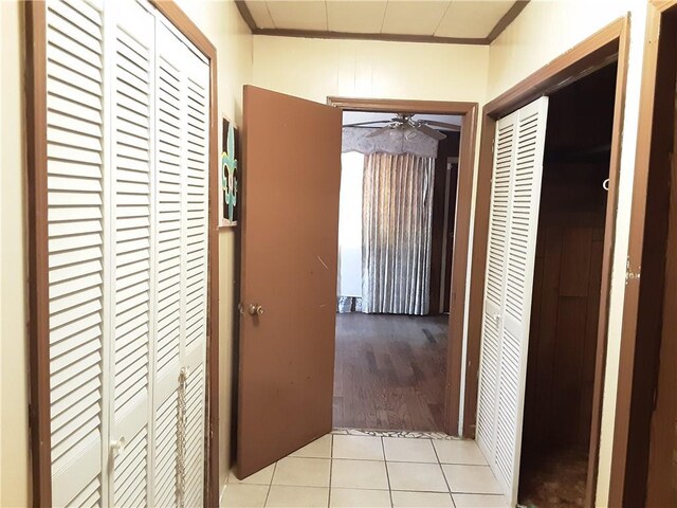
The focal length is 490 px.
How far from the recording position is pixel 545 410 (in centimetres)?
277

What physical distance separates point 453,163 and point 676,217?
4.81m

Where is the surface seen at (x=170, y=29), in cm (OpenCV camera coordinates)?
(-48, -65, 142)

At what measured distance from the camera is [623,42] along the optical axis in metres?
1.36

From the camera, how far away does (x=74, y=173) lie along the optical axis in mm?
944

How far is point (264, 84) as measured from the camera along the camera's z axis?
2676 mm

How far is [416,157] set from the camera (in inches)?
225

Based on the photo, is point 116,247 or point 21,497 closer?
point 21,497

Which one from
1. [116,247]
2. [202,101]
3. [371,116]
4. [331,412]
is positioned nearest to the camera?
[116,247]

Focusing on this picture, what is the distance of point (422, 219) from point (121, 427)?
4.92 metres

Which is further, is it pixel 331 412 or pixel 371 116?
pixel 371 116

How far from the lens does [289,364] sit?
2.52m

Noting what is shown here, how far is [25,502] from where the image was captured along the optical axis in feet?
2.75

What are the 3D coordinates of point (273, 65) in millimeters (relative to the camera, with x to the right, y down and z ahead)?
(-352, -1023, 2668)

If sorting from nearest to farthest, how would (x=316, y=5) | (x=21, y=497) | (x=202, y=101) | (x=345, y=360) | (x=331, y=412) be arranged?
(x=21, y=497) < (x=202, y=101) < (x=316, y=5) < (x=331, y=412) < (x=345, y=360)

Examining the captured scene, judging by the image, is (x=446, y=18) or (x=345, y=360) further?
(x=345, y=360)

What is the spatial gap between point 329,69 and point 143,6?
1.56 meters

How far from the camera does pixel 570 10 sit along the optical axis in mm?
1699

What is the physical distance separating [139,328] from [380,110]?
1.91 meters

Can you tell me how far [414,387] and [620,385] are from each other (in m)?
2.42

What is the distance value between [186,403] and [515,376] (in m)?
1.40

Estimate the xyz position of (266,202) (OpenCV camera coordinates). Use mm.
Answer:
(-335, -237, 2277)

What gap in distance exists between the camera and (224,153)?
208 cm
